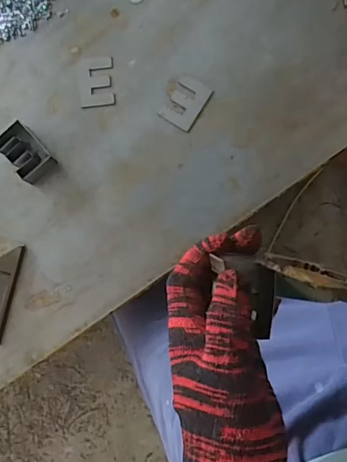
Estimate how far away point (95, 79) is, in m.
0.49
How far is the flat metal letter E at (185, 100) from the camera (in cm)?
48.3
